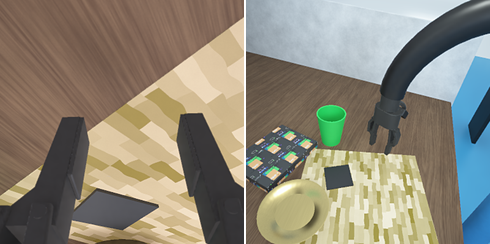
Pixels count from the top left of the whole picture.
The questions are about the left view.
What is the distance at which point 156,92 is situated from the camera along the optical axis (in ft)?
0.42

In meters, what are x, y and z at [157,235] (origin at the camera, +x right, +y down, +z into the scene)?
(0.048, 0.148, 0.300)

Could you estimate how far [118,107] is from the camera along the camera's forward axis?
13.9 centimetres

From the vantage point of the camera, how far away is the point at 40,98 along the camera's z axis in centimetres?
13.3

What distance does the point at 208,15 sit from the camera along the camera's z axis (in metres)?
0.10

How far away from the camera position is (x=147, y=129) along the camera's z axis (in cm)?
15.3

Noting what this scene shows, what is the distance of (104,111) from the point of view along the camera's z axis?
14.1cm

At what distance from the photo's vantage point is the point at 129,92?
130 millimetres

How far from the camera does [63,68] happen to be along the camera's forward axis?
0.388 feet
